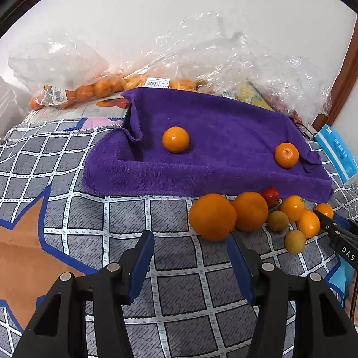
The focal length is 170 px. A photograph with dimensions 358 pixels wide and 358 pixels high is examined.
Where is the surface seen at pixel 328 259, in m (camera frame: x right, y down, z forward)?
(0.203, 0.107, 0.143)

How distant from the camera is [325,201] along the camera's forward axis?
0.678 ft

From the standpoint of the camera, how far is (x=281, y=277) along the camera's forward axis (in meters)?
0.057

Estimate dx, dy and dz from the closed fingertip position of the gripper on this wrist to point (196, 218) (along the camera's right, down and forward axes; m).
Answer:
(0.005, -0.011, 0.010)

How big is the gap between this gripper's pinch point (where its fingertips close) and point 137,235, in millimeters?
50

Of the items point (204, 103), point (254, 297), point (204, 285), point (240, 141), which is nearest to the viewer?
point (254, 297)

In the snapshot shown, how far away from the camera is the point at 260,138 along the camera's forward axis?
0.284 m

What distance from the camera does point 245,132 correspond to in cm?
28.9

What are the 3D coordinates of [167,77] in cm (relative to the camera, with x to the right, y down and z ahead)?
(-2.9, -22.2, 32.1)

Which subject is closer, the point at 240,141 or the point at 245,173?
the point at 245,173

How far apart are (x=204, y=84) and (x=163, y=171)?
277 mm

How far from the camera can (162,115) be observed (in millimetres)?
278

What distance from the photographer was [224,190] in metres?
0.180

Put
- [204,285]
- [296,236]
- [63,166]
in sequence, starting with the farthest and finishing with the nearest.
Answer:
[63,166]
[296,236]
[204,285]

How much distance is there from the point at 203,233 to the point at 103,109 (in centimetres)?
28.2

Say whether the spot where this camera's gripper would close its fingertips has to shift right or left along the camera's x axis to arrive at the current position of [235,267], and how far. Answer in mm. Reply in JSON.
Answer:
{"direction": "right", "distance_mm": 24}

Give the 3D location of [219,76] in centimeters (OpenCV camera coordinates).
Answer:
(8.6, -23.1, 32.2)

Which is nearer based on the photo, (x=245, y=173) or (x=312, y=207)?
(x=245, y=173)

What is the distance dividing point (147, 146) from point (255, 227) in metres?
0.163

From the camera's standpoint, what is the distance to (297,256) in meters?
0.148

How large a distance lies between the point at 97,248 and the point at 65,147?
0.159m

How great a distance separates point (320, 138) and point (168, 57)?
0.427 metres

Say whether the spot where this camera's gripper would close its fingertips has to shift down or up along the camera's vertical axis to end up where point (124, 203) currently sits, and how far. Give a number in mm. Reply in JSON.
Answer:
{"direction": "up", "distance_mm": 20}

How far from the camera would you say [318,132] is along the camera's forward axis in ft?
1.075

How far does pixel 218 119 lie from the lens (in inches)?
11.92

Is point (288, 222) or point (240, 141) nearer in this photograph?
point (288, 222)

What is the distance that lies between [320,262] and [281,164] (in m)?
0.163
